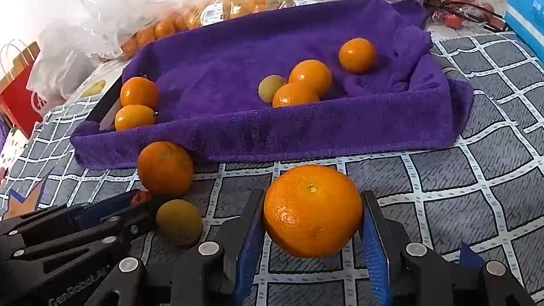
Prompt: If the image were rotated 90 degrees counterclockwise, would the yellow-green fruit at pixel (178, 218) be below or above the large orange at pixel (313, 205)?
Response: Below.

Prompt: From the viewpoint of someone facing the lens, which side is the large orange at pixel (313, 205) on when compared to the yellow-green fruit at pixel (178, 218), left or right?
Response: Left.

